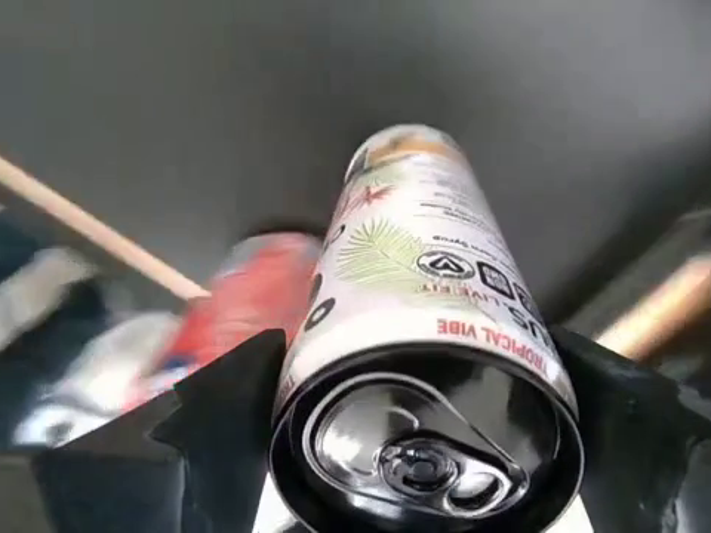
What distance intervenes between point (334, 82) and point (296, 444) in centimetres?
16.6

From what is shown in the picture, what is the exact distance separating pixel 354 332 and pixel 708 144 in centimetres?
20.7

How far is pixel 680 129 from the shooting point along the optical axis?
0.203 m

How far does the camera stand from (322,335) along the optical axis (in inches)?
3.28

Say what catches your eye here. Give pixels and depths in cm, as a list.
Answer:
- red can (237, 302): 17.6 cm

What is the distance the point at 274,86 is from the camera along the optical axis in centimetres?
21.0

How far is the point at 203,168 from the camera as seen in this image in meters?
0.229

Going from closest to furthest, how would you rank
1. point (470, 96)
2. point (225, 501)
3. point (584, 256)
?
point (225, 501) → point (470, 96) → point (584, 256)

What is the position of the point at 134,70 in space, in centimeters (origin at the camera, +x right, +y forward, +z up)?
(-9.7, 21.2, 8.6)

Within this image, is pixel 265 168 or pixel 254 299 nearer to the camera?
pixel 254 299

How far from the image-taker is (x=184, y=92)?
21.4 centimetres

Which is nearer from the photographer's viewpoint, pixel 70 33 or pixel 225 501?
pixel 225 501

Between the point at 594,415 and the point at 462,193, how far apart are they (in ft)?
0.220

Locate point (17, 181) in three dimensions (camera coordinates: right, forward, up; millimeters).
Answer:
(-168, 239, 42)

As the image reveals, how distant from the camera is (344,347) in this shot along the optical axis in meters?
0.078

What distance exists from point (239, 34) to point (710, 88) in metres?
0.196

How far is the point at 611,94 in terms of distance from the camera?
0.199m

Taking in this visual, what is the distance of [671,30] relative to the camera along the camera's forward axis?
18.7cm
